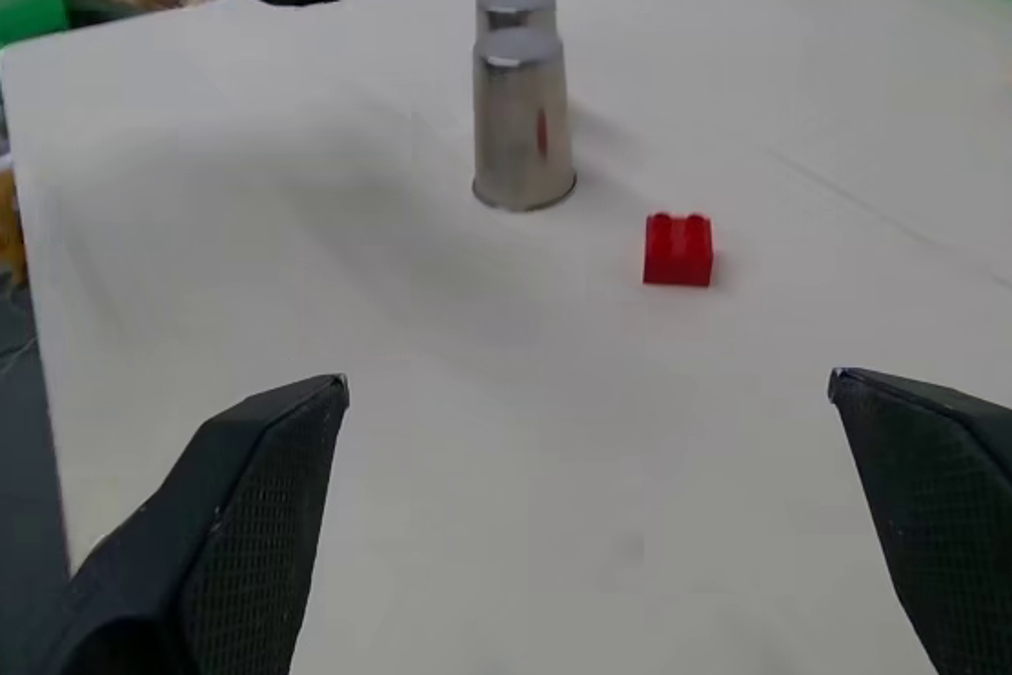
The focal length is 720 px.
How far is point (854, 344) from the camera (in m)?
0.297
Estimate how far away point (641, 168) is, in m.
0.407
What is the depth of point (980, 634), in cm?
7.1
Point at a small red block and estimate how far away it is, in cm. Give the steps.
Location: (679, 241)
Endpoints: (647, 248), (712, 251)
Span in the image = sqrt((712 - 647)**2 + (251 - 248)**2) = 65 px
Real span ~ 2.9 cm
Distance = focal length * real span / span in the image = 720 * 2.9 / 65 = 32.1 cm
